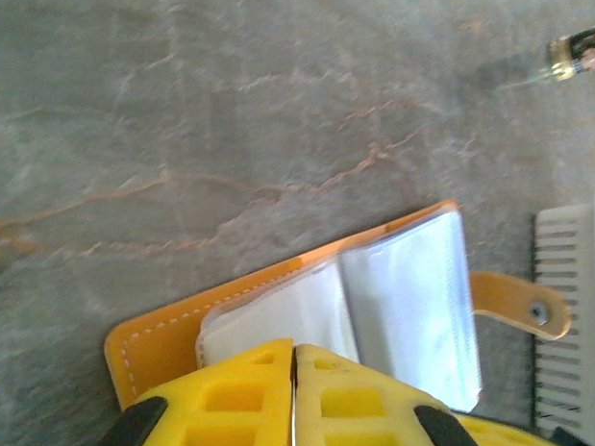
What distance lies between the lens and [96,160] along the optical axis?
3.19 inches

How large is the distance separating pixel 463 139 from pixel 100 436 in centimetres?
21.3

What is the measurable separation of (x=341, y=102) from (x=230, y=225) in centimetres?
6.8

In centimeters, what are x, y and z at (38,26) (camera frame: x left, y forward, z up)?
(5.2, 7.5, 4.0)

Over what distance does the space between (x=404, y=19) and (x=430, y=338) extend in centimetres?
14.3

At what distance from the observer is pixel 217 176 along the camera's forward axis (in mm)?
102

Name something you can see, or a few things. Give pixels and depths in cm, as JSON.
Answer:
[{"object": "orange card holder", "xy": [162, 331], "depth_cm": 8.8}]

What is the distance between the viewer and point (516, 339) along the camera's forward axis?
0.25 meters

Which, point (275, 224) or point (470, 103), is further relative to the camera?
point (470, 103)

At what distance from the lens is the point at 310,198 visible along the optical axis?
4.97 inches

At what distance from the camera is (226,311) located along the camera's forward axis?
0.10 metres

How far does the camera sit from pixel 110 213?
82 millimetres

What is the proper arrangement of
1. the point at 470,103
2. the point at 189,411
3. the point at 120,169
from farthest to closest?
the point at 470,103 > the point at 120,169 > the point at 189,411

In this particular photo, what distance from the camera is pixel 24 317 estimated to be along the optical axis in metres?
0.07

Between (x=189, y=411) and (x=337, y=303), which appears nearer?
(x=189, y=411)

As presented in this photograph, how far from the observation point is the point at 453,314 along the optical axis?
0.468 ft

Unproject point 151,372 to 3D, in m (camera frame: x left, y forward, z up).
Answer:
(0.033, 0.085, -0.034)

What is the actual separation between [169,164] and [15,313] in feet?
0.15
